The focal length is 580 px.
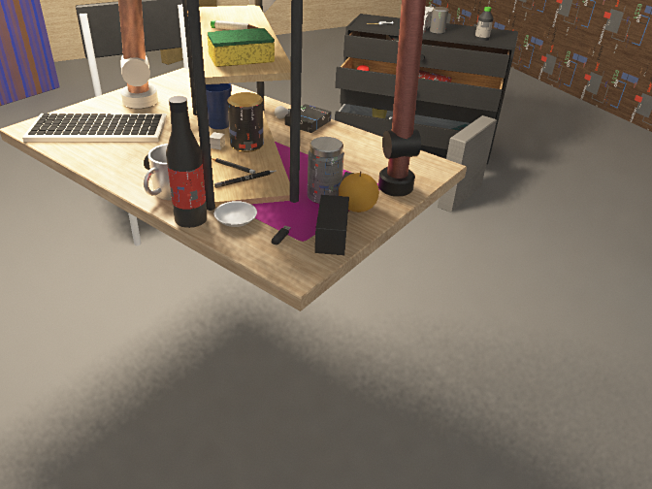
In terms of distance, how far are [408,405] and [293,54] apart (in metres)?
1.189

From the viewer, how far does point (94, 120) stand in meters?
1.357

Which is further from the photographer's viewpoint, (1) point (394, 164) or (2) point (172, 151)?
(1) point (394, 164)

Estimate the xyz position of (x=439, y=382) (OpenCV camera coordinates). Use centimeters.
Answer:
(35.6, 43.7, 186.2)

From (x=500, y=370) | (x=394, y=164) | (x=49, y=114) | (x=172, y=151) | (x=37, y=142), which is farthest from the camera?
(x=500, y=370)

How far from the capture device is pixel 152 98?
4.788ft

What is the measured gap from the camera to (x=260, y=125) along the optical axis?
48.94 inches

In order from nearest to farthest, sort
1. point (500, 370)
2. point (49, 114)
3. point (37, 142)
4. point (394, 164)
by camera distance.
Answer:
point (394, 164), point (37, 142), point (49, 114), point (500, 370)

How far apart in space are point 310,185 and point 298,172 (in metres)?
0.037

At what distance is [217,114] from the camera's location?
1.321 metres

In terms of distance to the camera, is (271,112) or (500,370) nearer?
(271,112)

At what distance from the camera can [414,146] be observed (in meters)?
1.108

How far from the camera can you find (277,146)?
1.315m

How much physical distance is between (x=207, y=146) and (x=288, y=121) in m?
0.419

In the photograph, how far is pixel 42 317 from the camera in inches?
79.00

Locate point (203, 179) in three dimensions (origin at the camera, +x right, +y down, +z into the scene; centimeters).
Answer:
(-21.6, -11.5, 101.7)

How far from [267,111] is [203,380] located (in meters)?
0.872

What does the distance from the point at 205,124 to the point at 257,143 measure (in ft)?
0.894

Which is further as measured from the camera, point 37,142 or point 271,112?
point 271,112

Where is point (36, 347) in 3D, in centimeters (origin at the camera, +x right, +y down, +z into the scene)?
(-95.8, 34.2, 189.3)

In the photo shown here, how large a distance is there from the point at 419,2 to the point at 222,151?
1.682 ft

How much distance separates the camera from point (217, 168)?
3.937 ft

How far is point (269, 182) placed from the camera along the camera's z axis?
116.1 centimetres
